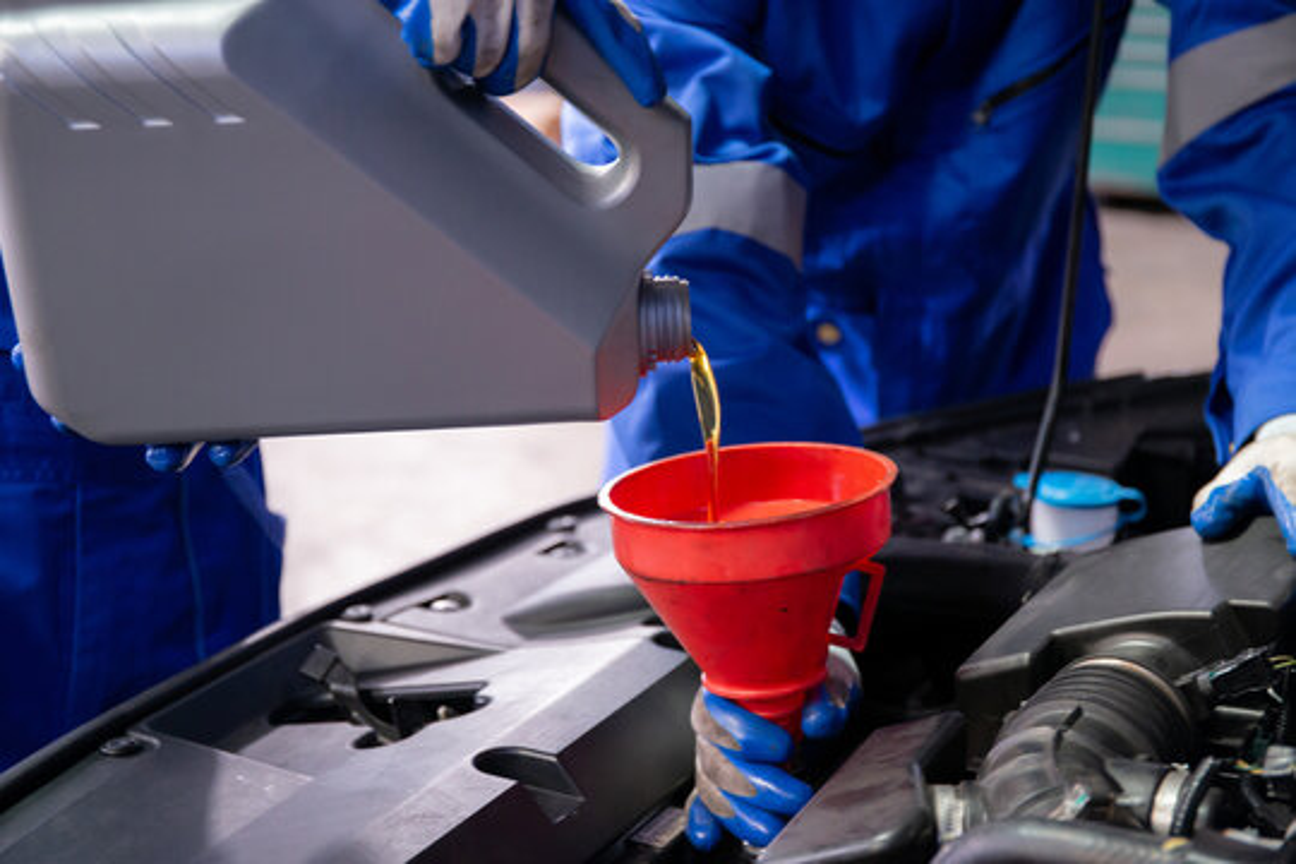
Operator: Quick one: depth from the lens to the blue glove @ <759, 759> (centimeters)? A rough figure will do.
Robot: 101
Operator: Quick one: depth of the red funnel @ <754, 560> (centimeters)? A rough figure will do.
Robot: 94
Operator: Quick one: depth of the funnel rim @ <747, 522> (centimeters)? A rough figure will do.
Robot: 93
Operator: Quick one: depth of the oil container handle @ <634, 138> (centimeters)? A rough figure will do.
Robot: 96
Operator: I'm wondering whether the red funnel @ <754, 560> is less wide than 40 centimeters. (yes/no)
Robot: Yes.
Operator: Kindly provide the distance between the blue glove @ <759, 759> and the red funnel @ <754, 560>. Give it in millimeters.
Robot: 130
